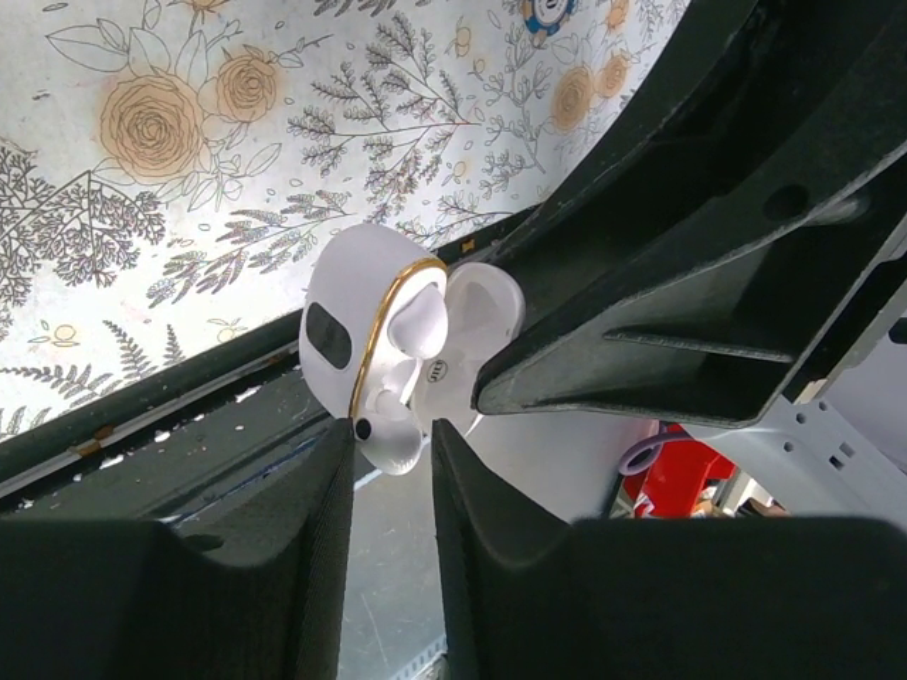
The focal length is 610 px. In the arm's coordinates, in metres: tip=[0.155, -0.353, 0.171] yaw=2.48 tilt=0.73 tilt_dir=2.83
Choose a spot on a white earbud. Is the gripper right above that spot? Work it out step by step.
White earbud: pixel (390, 445)
Going straight down, the gripper lands at: (394, 423)
Gap right in the image ~ -0.003 m
Gap up in the image ~ -0.005 m
Image right, in the arm's axes = (cos(yaw), sin(yaw)) = (cos(2.48), sin(2.48)) = (-0.789, 0.614)
Image up, in the arm's axes = (-sin(yaw), cos(yaw)) = (-0.614, -0.789)
Move = gap right * image right + gap up * image up = -0.003 * (-0.789, 0.614) + (-0.005) * (-0.614, -0.789) = (0.005, 0.002) m
New position = tip + move = (0.155, -0.353) + (0.005, 0.002) = (0.160, -0.351) m
Length of the move = sqrt(0.005**2 + 0.002**2) = 0.005 m
Lined up (within 0.02 m)? 0.005 < 0.02, so yes
